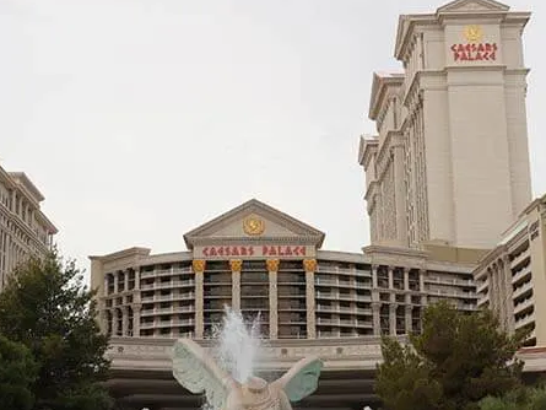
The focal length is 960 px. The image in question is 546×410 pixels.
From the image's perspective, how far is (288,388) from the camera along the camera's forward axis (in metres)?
10.1

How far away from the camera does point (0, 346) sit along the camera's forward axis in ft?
120

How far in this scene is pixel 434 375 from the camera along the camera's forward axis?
4528cm

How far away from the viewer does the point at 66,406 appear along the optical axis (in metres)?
44.5

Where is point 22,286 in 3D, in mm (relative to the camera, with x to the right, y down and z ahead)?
(-12177, 3981, 45442)

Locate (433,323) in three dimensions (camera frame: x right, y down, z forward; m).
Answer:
(7.39, 5.54, 45.90)

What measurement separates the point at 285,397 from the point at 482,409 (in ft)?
113

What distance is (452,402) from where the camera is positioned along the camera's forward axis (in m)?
44.7

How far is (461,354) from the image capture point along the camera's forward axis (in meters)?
44.9

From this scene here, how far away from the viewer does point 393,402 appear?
147ft

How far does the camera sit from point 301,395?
34.2 ft

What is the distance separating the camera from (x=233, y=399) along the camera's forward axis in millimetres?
9407

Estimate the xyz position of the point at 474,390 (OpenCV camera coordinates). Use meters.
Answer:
(9.00, 8.44, 44.78)
